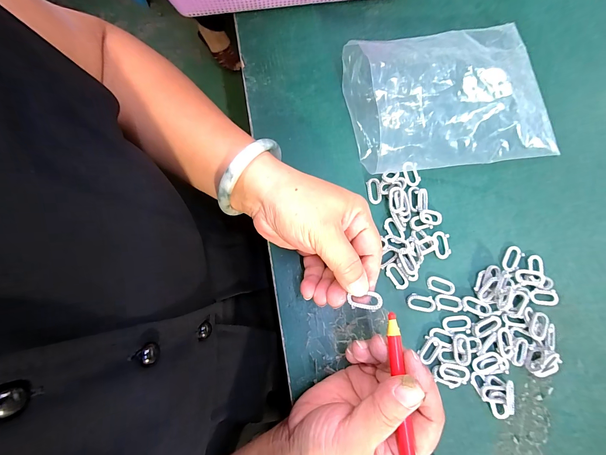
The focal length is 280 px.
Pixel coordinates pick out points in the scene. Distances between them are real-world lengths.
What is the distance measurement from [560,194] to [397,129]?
0.18 metres

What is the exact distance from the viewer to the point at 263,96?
0.28m

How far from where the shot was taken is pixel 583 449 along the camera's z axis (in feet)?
0.76

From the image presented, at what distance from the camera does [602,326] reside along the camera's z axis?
251mm

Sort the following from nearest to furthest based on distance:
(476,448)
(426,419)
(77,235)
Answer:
(77,235) → (426,419) → (476,448)

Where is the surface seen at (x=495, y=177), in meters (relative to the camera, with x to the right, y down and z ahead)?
(0.189, -0.049, 0.274)

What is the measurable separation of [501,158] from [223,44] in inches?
41.94

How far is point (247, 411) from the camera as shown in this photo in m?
0.26

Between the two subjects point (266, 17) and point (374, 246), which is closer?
point (374, 246)

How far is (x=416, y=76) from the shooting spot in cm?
23.3

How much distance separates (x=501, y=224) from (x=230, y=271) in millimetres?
259

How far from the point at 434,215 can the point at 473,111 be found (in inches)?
3.84

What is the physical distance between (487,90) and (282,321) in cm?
27.5

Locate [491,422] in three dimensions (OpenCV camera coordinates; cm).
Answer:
(15.8, 16.4, 23.5)

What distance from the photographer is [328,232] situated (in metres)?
0.18

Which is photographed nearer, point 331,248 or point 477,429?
point 331,248

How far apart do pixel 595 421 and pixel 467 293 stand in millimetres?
144

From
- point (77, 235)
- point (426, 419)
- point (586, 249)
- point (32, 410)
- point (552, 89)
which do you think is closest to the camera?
point (32, 410)

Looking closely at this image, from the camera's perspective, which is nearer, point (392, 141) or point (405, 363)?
point (405, 363)

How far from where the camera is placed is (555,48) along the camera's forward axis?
303 millimetres

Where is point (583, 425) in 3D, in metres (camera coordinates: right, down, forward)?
(0.236, 0.166, 0.236)

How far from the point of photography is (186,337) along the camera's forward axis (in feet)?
0.52

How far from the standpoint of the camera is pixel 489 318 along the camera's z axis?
0.24m
